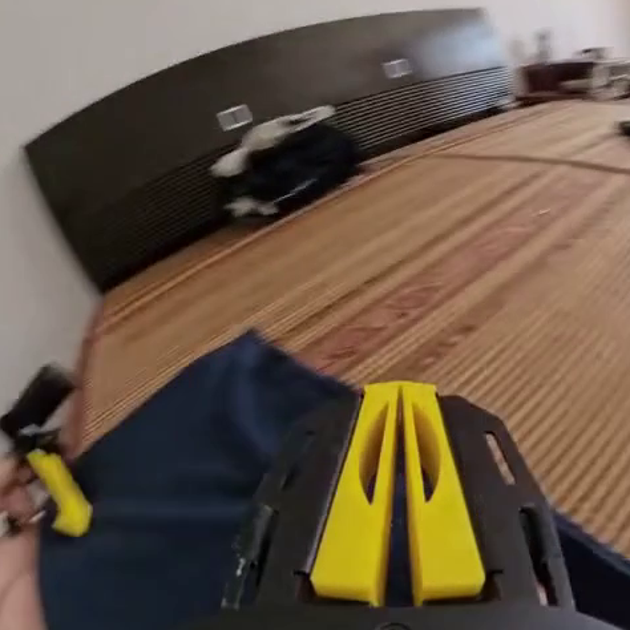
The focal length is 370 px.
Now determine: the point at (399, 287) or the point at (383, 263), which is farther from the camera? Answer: It's the point at (383, 263).
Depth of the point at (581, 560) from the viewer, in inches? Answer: It's 6.4 inches away.
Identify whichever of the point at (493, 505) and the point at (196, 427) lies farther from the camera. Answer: The point at (196, 427) is more distant.
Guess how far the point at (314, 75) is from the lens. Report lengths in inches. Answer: It's 57.0 inches away.
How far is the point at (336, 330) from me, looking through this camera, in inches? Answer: The camera is 20.0 inches from the point at (336, 330).
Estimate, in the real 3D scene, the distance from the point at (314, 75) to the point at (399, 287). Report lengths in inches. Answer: That's roughly 53.4 inches.
